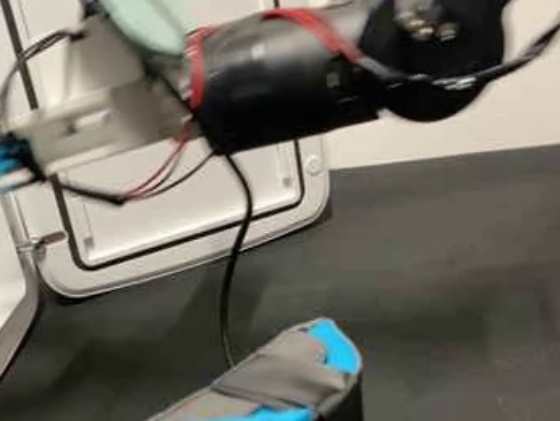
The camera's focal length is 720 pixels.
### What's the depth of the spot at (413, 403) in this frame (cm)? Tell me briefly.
From the lens, the spot at (413, 403) is about 37.1 cm away.

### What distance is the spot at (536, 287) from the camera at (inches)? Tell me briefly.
Measured from the camera, the spot at (536, 287) is 18.6 in away.

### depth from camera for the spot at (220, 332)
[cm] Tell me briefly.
From the viewpoint of this photo, the spot at (220, 332) is 47.5 cm away.

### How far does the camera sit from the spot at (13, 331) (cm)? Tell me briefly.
The spot at (13, 331) lies at roughly 50.0 cm from the camera.

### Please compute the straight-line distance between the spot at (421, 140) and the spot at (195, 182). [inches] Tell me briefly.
The distance from the spot at (421, 140) to the spot at (195, 182) is 10.5 in.

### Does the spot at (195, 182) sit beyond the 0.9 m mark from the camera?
no

